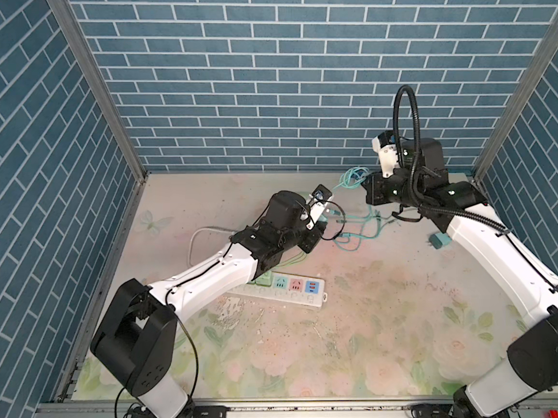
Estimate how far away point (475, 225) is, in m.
0.53
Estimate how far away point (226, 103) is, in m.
1.07
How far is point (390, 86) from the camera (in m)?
1.03
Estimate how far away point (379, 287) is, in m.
0.97
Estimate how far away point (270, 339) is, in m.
0.87
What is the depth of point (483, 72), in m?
0.99
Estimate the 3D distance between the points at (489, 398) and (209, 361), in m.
0.59
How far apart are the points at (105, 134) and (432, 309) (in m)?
1.06
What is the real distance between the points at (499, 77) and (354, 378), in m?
0.90
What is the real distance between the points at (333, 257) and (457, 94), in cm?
60.5
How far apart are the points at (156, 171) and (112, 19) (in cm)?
53.1
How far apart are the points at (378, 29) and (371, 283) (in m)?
0.67
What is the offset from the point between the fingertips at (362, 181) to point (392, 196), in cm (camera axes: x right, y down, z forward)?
3.6, 3.8, -12.1
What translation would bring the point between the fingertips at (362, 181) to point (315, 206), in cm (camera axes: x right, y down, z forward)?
-11.5, 5.7, -8.3
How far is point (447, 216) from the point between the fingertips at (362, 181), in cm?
28.2
